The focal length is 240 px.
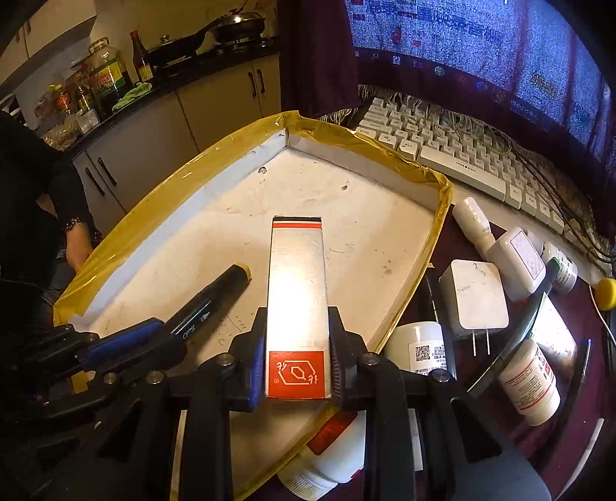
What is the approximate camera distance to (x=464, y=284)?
0.402ft

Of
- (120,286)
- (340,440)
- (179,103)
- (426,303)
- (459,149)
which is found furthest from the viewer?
(179,103)

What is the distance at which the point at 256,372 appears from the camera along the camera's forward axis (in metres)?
0.074

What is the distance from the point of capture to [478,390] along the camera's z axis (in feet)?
0.301

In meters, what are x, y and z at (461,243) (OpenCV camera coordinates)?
(0.139, -0.008, 0.164)

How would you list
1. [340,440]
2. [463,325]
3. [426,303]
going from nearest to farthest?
[340,440], [463,325], [426,303]

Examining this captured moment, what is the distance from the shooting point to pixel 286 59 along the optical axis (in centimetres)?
21.1

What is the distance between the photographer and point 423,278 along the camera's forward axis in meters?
0.142

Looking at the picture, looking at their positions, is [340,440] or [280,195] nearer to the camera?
[340,440]

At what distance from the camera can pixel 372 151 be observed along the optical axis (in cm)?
19.3

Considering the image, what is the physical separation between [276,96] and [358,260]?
1.121 m

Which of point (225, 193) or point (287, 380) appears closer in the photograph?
point (287, 380)

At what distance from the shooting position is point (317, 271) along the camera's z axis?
0.114m

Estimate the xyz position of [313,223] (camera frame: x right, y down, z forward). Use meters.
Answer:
(0.009, -0.016, 0.129)

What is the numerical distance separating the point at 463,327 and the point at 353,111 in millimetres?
251

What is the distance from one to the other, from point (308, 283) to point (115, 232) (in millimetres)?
153

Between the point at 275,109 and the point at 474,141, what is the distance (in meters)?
1.043

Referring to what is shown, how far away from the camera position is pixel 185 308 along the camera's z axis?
5.09 inches

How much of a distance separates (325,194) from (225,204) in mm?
91

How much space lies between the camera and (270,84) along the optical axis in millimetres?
902

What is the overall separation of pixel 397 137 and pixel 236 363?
0.254 meters

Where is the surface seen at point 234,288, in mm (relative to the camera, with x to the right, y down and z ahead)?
(-41, 23, 152)

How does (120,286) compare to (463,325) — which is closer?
(463,325)
